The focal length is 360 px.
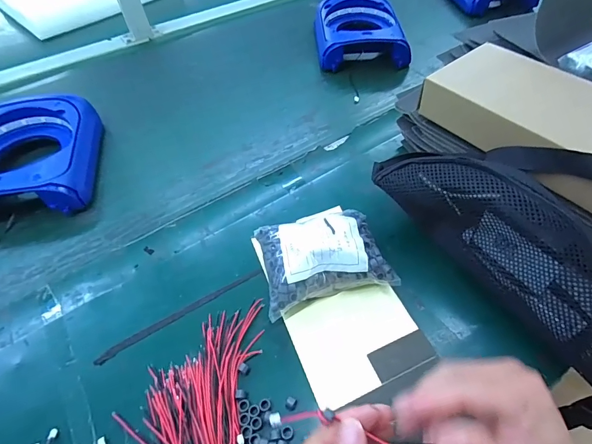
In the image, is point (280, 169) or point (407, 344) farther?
point (280, 169)

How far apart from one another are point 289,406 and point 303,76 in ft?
1.909

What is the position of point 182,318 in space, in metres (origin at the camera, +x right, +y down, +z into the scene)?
(-0.119, 0.102, 0.398)

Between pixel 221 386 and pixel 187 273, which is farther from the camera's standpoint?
pixel 187 273

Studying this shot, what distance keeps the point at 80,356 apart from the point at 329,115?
1.539 ft

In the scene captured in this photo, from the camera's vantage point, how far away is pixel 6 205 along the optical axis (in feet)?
1.632

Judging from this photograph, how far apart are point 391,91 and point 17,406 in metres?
0.636

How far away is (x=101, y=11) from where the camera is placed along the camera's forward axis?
2.758 ft

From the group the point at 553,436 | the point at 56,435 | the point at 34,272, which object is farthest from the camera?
the point at 34,272

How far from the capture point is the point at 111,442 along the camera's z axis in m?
0.330

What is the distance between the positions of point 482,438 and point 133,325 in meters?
0.340

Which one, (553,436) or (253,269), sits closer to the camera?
(553,436)

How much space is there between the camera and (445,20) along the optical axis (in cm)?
80.5

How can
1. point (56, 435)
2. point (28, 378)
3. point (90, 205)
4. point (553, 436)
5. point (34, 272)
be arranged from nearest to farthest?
point (553, 436), point (56, 435), point (28, 378), point (34, 272), point (90, 205)

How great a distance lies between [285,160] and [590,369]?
0.419 m

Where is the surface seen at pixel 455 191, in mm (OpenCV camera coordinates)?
(163, -30, 358)

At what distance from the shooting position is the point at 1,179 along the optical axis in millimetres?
471

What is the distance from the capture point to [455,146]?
0.457 m

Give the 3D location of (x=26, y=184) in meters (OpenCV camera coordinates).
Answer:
(-0.328, -0.047, 0.469)

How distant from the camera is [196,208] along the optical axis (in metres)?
0.493

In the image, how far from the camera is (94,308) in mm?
414

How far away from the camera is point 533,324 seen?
0.336 m

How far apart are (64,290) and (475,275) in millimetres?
449
